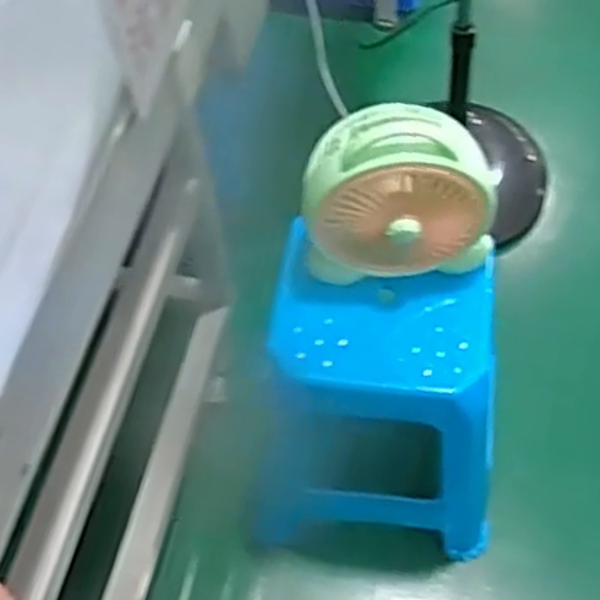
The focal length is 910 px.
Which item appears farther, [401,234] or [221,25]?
[221,25]

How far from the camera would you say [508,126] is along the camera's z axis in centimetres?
209.8

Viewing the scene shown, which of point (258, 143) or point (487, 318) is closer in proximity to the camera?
point (487, 318)

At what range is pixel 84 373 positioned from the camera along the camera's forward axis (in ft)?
3.585

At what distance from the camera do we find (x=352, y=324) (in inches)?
43.91

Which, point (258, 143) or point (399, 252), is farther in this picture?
point (258, 143)

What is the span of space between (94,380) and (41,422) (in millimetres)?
260

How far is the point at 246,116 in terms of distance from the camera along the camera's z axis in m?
1.492

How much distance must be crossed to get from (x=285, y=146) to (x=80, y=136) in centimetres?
81.4

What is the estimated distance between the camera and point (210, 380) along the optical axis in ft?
5.131

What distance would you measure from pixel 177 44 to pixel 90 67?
0.695 ft

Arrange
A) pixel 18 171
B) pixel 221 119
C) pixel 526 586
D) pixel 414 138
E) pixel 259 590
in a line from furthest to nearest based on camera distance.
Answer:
pixel 526 586 → pixel 259 590 → pixel 221 119 → pixel 414 138 → pixel 18 171

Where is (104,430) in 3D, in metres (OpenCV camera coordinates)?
(-0.208, 0.137, 1.040)

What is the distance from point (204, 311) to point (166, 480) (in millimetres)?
278

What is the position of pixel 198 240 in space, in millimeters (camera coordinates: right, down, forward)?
(-162, -99, 1501)

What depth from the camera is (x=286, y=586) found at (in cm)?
185.8

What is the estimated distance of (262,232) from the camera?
1.555 metres

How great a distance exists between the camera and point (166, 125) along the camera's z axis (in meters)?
0.949

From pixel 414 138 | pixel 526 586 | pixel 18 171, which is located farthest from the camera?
pixel 526 586

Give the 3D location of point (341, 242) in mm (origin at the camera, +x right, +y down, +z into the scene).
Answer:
(49, -67, 1043)

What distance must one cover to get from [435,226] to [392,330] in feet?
0.492

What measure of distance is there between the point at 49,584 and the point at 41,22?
1.878 feet

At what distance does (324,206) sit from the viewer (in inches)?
38.78
